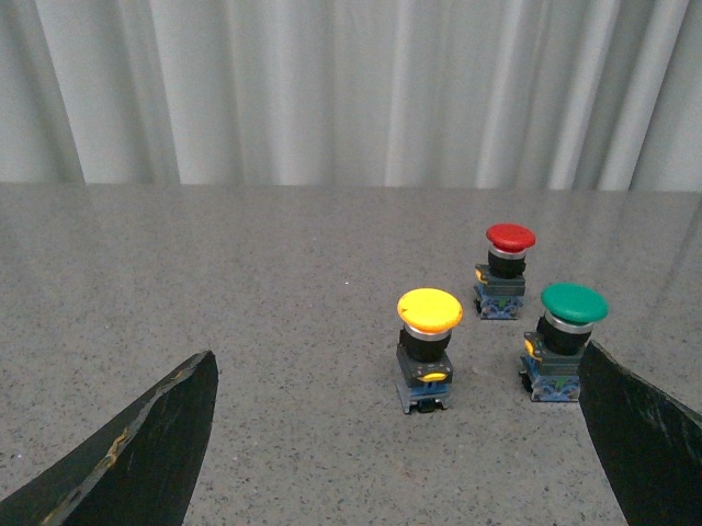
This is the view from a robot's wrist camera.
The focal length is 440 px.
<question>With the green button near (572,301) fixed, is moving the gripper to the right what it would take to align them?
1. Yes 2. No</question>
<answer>1</answer>
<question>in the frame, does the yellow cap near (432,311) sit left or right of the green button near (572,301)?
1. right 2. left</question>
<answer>2</answer>
